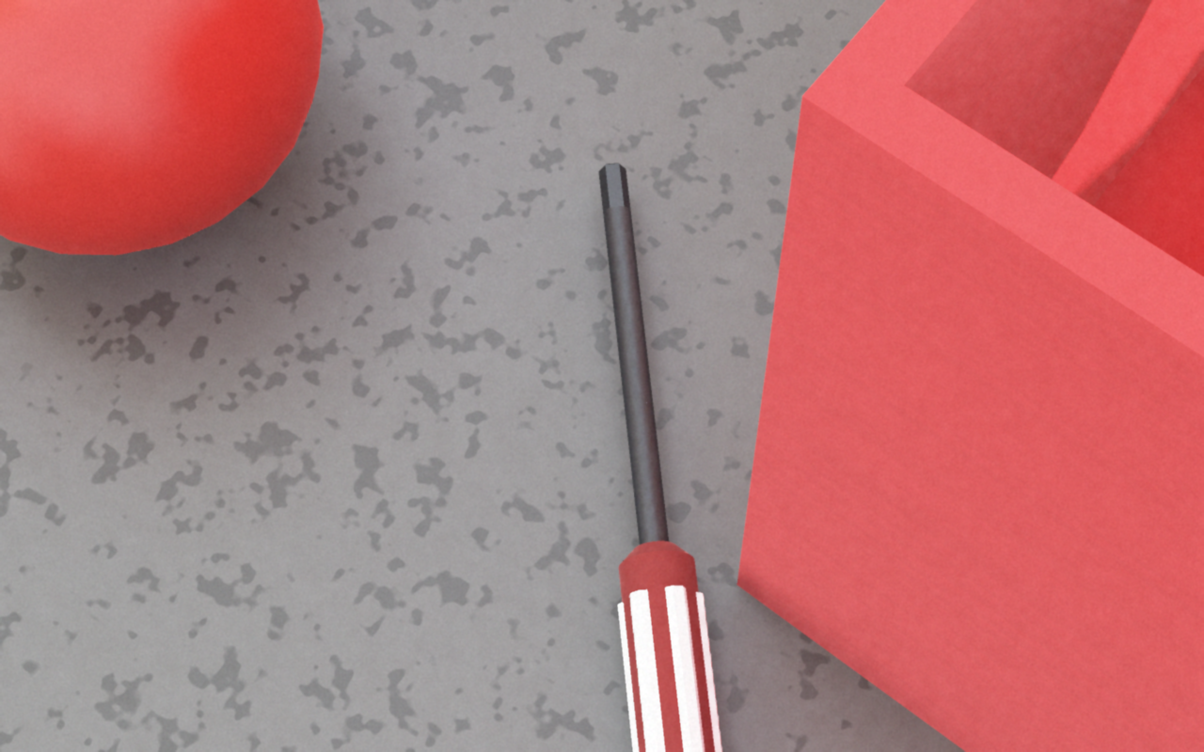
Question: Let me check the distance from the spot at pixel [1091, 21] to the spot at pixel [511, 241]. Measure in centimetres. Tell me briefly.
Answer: Somewhere around 14.8cm.

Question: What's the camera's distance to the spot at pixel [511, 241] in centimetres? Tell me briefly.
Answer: It's roughly 44.8cm from the lens.

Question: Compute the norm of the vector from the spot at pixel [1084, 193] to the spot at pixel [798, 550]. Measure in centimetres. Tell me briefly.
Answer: The distance is about 9.8cm.

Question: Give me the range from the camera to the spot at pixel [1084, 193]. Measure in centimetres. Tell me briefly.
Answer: Its depth is about 42.7cm.

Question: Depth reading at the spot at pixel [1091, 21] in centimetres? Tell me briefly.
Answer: Close to 33.4cm.

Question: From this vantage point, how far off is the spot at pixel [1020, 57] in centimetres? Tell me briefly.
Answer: About 30.7cm.

